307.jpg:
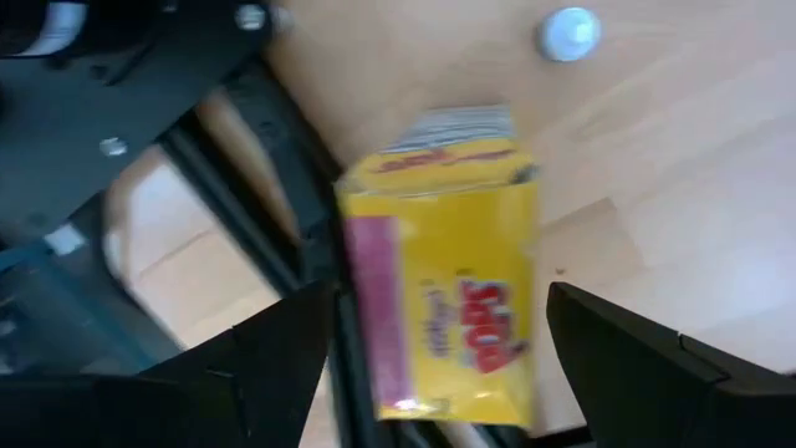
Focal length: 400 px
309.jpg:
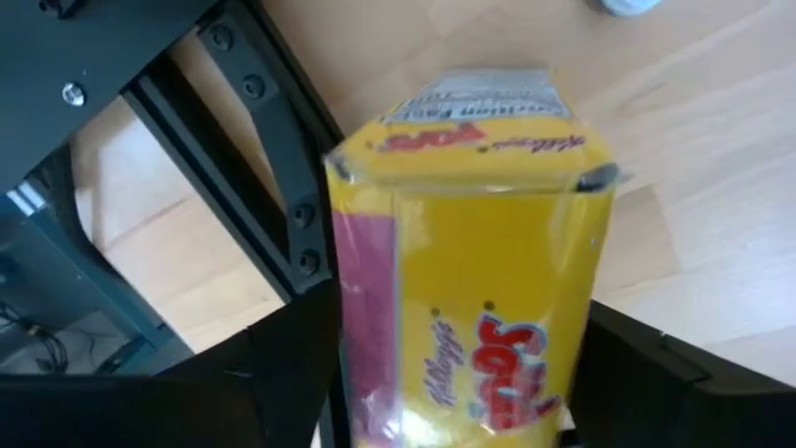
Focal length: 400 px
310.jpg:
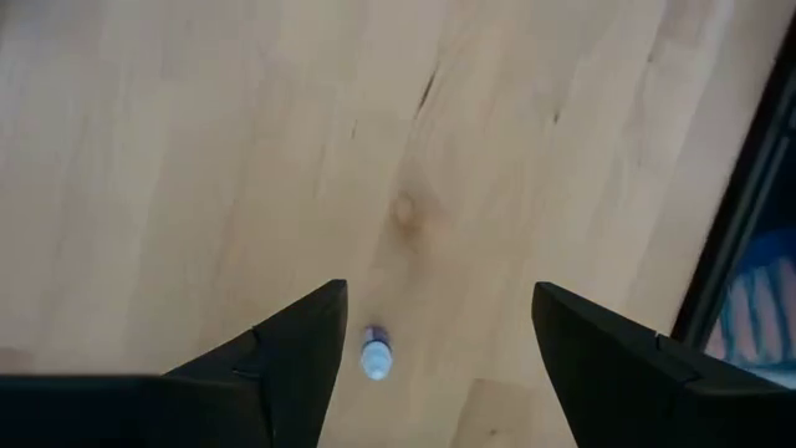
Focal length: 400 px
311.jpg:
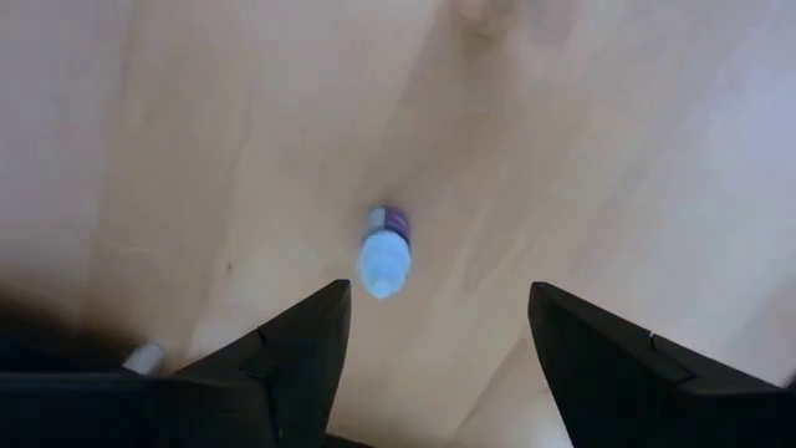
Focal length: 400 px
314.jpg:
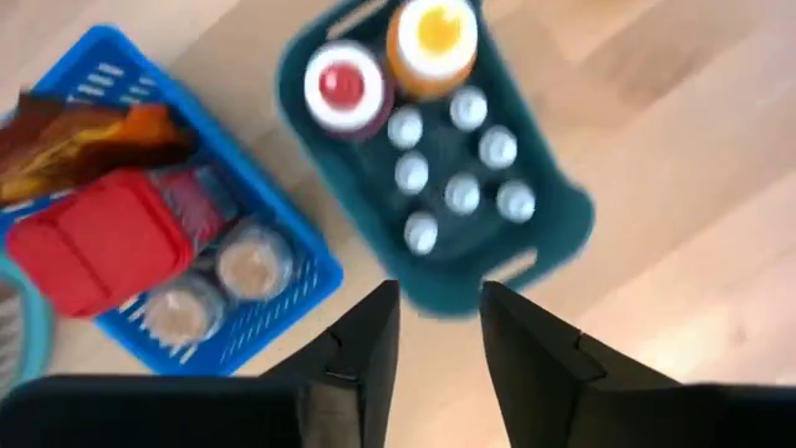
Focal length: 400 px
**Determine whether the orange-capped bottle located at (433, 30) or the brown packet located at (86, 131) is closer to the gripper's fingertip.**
orange-capped bottle

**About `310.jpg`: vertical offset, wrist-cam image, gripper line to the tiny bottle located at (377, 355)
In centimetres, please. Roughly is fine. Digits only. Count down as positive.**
10

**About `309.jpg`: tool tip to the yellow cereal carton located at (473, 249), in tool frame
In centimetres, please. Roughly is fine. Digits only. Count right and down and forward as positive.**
0, -3, -4

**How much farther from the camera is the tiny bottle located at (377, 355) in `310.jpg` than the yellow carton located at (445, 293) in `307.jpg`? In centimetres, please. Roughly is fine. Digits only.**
16

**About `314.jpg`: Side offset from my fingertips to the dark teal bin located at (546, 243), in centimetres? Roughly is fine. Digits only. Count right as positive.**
7

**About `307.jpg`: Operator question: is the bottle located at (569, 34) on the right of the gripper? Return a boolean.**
true

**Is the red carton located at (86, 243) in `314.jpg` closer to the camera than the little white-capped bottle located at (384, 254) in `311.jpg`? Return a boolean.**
false

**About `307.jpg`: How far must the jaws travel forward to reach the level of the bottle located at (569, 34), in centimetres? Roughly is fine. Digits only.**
6

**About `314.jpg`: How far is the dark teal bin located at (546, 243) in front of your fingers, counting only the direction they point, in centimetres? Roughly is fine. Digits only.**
10

